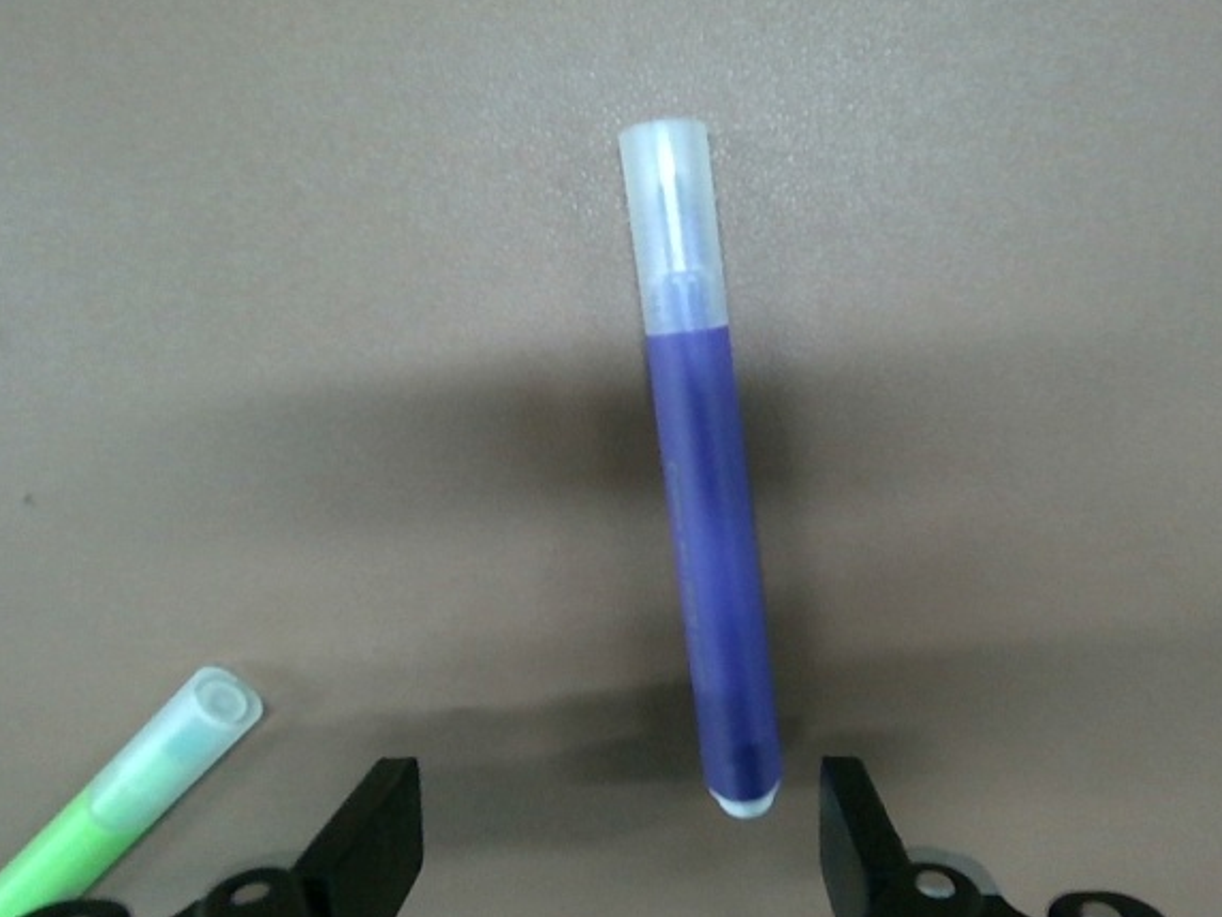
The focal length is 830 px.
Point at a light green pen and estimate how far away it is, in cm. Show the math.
Pixel: (114, 804)
Edges: (85, 785), (139, 839)
Size in the image = √((139 - 85)² + (839 - 785)²) = 76 px
Real size ≈ 1.6 cm
Distance from the camera = focal length · real size / size in the image = 830 · 1.6 / 76 = 17.5 cm
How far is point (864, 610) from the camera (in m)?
0.167
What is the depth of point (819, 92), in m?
0.144
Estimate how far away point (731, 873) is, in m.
0.180
